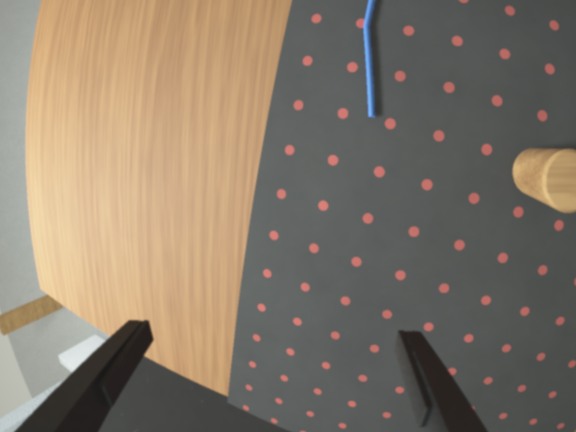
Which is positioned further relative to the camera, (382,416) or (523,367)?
(382,416)

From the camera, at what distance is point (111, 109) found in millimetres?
284

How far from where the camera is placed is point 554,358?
0.563ft

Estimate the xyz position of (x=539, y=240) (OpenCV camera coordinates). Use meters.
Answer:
(0.155, 0.016, 0.167)

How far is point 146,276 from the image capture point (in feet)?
1.00

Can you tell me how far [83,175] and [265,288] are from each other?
0.782 ft

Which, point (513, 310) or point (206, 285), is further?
point (206, 285)

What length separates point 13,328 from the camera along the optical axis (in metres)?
1.75

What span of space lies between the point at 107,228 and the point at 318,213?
230 millimetres

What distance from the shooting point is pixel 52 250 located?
38.2 cm

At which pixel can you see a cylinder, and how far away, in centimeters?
(555, 177), 11.3 centimeters

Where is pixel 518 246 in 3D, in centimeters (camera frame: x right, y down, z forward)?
(14.2, 1.9, 17.4)

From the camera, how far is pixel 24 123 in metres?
2.00

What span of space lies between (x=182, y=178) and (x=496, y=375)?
286 millimetres

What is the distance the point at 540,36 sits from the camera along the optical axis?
14.2cm

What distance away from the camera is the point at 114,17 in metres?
0.27

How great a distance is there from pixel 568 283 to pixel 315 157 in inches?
7.54
